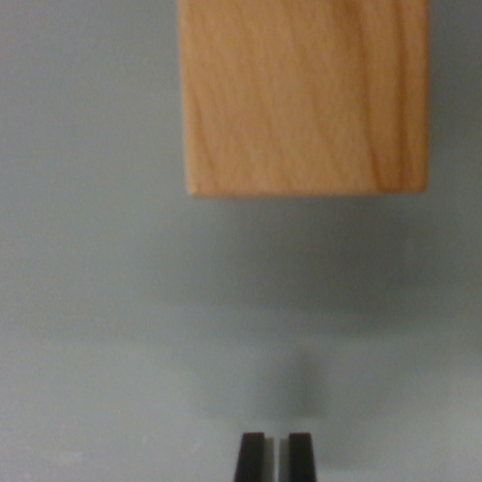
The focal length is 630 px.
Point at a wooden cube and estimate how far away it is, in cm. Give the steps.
Pixel: (305, 89)
Endpoints: (182, 92), (427, 92)
Span in pixels = 427 - 182 = 245 px
Real span: about 4.4 cm
Distance from the camera = focal length * real span / span in pixels = 630 * 4.4 / 245 = 11.3 cm
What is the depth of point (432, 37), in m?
0.152
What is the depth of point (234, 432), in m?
0.163
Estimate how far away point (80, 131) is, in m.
0.154
